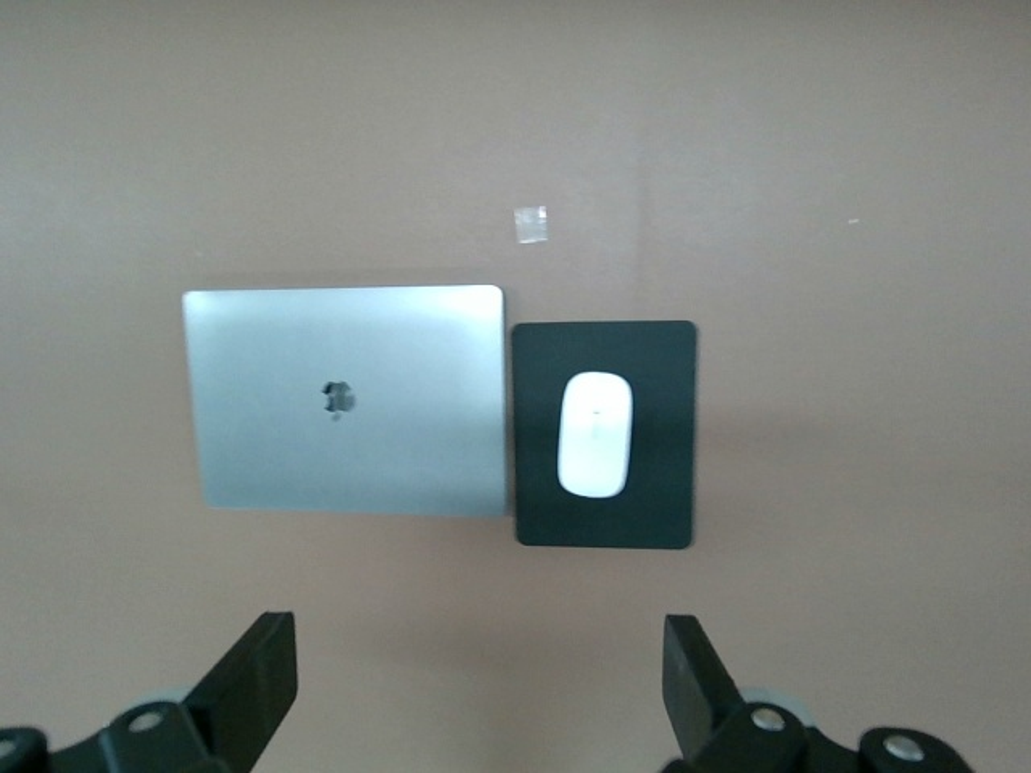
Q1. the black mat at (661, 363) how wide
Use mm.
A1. 160 millimetres

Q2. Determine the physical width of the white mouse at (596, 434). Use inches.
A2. 2.5 inches

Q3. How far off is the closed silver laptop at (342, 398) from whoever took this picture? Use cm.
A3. 57.1 centimetres

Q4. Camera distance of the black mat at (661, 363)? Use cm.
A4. 54.1 centimetres

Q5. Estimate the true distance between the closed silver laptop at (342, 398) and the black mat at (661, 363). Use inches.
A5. 11.3 inches

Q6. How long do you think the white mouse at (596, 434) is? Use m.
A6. 0.112 metres

